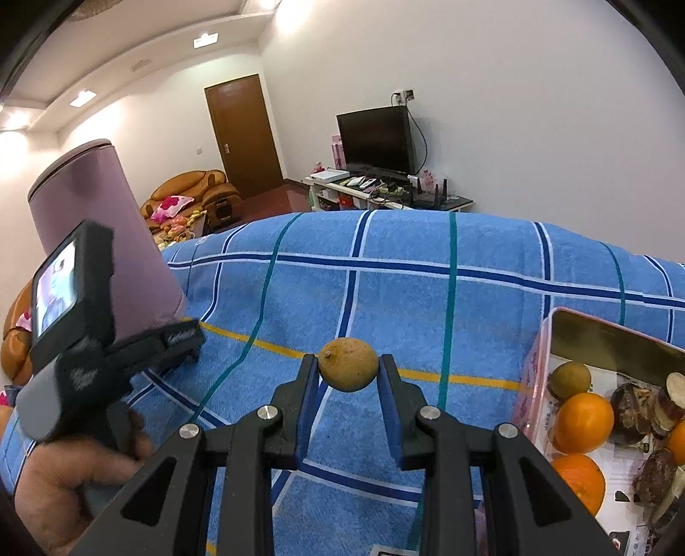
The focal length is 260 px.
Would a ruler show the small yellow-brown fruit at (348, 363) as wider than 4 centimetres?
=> no
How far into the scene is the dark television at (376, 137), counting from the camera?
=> 152.2 centimetres
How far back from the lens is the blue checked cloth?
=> 20.6 centimetres
